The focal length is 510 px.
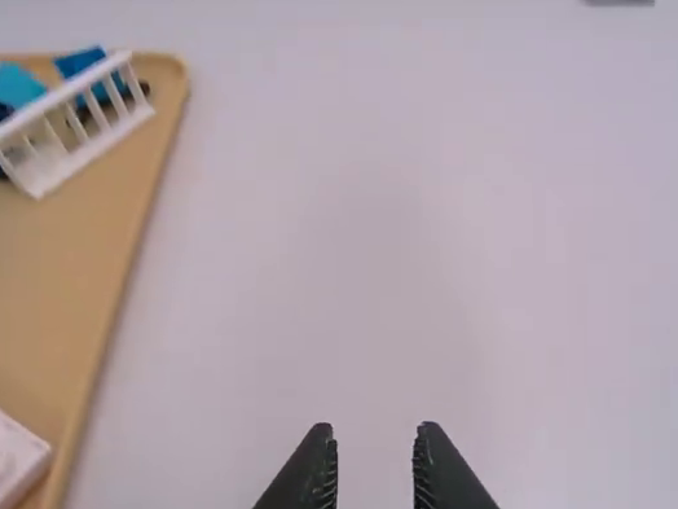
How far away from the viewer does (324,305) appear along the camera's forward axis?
244 millimetres

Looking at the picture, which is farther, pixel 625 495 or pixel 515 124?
pixel 515 124

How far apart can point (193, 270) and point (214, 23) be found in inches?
10.20

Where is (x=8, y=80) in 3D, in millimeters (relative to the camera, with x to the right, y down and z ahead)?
(-207, -109, 332)

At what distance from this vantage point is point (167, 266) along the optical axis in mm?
263

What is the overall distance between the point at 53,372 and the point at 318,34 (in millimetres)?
313

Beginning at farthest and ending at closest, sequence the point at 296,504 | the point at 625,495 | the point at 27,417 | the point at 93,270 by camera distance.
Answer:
the point at 93,270 > the point at 27,417 > the point at 625,495 > the point at 296,504

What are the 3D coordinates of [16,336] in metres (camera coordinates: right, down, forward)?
(-0.147, 0.037, 0.238)

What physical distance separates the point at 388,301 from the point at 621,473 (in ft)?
0.397

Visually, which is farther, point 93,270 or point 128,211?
point 128,211

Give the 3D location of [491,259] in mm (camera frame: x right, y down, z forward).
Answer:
(79, 3, 258)

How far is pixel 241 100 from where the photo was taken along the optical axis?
35.4 cm

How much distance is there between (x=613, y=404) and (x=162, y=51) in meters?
0.388

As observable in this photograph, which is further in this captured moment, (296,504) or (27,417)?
(27,417)

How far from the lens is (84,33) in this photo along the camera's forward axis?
0.421 meters

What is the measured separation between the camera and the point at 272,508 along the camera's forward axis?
0.233 ft

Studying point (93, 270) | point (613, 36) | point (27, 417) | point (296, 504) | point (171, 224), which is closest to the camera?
point (296, 504)

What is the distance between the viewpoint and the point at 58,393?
0.218 m

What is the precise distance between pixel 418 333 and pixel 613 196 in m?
0.151

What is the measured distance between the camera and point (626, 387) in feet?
0.689

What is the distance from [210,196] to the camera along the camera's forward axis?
0.967 ft

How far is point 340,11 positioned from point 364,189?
22.2cm

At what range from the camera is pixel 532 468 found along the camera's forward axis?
19.1cm
